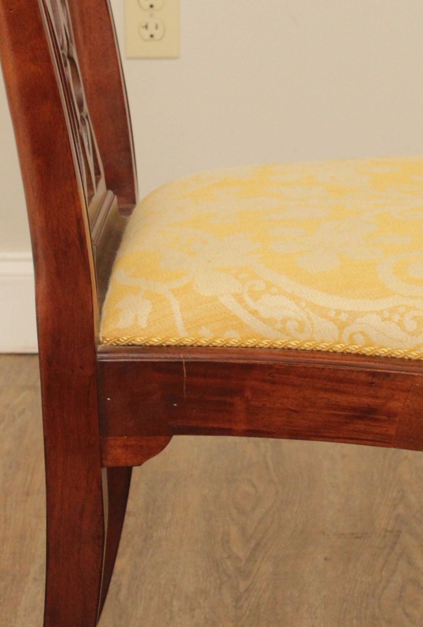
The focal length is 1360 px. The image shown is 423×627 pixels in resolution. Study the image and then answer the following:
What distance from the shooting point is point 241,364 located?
860 mm

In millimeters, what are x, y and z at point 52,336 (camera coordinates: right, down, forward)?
(-99, 14, 860)

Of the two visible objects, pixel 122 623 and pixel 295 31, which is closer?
pixel 122 623

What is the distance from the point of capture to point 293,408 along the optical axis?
866mm

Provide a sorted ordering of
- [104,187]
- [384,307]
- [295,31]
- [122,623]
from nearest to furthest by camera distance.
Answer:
[384,307] < [104,187] < [122,623] < [295,31]

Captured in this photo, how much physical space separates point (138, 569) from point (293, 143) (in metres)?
0.70

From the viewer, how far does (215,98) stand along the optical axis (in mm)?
1829

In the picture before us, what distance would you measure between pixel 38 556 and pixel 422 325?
684 millimetres

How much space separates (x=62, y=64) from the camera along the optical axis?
886 millimetres

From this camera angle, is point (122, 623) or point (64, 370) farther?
point (122, 623)

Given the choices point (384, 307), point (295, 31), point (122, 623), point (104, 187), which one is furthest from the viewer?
point (295, 31)

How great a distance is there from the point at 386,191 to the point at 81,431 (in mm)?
299

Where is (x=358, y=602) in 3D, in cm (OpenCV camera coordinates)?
(14, 27, 129)

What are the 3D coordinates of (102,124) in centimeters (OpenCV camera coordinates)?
(-9, -16, 113)

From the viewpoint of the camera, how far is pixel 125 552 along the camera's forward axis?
55.3 inches

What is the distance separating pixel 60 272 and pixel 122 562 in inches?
23.6

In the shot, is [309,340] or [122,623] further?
[122,623]

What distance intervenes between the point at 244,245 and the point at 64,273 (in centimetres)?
12

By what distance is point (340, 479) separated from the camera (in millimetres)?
1532

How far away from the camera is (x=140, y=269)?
90 cm

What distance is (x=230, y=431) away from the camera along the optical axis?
0.88 metres

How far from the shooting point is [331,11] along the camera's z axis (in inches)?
70.0

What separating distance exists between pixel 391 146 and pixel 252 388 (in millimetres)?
1018
